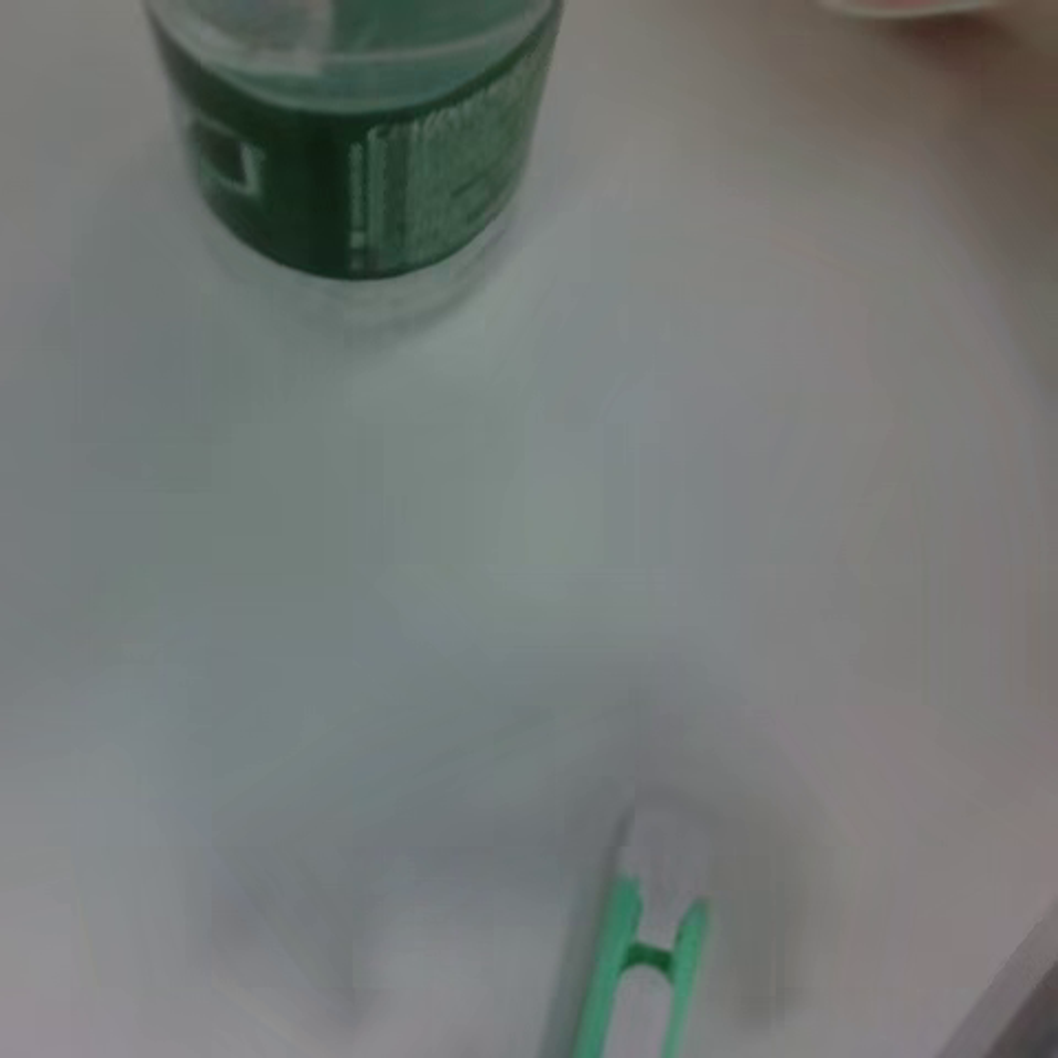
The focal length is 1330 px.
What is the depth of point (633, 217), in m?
0.257
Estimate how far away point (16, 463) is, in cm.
24.7
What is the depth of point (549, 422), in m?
0.247
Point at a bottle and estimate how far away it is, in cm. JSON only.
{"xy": [353, 135], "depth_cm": 17.8}
